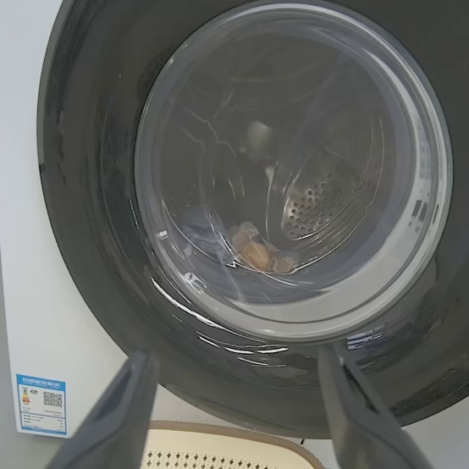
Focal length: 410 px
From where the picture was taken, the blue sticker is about 536 millimetres away.
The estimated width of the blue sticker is 65 millimetres.
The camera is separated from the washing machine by 441 millimetres.
